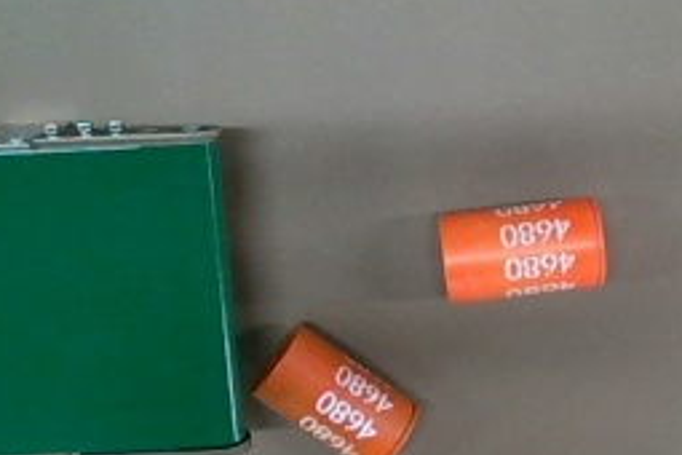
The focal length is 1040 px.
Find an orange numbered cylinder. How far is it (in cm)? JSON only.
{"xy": [319, 386], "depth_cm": 53.6}
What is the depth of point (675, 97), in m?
0.533
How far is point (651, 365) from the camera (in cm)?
58.0
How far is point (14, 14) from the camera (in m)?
0.507
